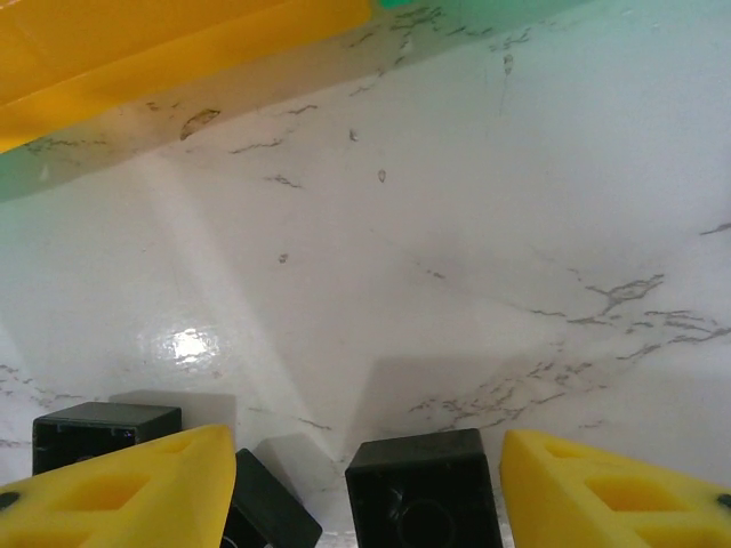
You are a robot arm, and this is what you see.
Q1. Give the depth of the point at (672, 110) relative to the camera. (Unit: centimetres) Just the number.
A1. 11.3

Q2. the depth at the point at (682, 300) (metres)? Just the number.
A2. 0.111

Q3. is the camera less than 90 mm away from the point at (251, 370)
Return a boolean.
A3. false

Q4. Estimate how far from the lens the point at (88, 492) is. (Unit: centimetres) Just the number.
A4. 6.9

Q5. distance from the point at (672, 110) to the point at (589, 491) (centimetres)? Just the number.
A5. 9.8

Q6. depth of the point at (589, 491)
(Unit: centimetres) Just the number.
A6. 6.5

